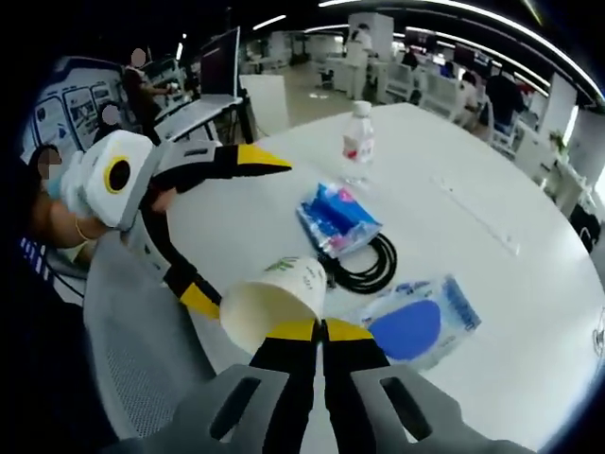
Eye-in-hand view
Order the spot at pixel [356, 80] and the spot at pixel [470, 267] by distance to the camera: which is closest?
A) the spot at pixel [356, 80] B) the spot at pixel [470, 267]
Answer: B
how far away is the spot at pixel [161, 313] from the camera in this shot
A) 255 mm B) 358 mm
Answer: A
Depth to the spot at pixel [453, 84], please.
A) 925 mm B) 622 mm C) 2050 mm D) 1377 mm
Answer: D
